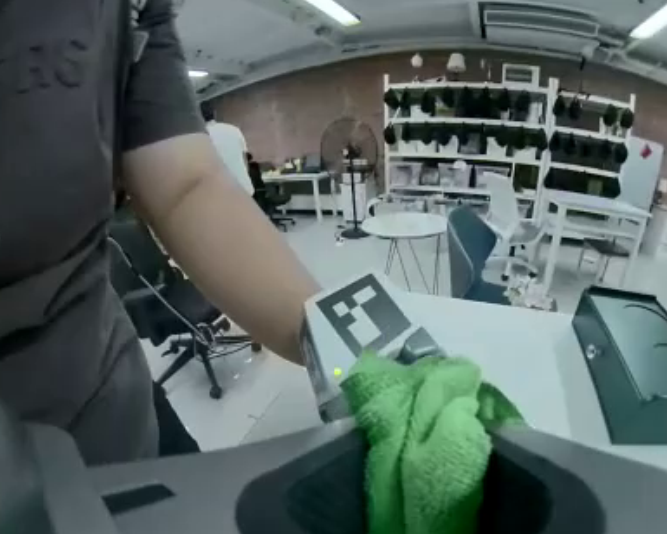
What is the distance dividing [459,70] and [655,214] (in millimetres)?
3259

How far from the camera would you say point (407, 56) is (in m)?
3.15

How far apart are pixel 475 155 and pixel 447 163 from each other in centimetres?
38.7

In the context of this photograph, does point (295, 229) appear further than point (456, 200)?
Yes

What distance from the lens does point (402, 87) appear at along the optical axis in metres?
2.85

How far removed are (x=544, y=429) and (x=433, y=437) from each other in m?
0.25

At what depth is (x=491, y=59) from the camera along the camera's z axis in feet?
8.25

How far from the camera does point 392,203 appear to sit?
3.30 metres

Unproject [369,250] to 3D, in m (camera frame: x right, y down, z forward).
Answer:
(0.402, -0.189, 2.976)

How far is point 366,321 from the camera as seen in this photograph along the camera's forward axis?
17.6 centimetres

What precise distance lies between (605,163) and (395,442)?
3.72 metres

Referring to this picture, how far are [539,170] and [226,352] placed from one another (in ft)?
11.70

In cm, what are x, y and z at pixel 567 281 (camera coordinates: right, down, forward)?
(204.6, 10.0, 171.1)

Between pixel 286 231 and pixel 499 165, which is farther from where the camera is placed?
pixel 286 231

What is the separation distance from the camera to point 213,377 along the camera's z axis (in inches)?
58.62

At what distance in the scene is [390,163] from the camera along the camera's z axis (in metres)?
3.33

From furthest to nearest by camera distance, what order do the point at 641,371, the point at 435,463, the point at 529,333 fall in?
the point at 529,333 > the point at 641,371 > the point at 435,463

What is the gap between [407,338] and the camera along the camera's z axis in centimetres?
17.4

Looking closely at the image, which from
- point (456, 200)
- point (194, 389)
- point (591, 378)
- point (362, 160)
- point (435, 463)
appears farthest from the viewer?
point (362, 160)

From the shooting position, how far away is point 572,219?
5.025 ft

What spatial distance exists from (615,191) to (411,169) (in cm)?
260.4

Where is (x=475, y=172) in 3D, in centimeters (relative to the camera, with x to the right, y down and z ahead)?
(168.7, -123.1, 284.8)

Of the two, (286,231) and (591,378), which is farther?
(286,231)
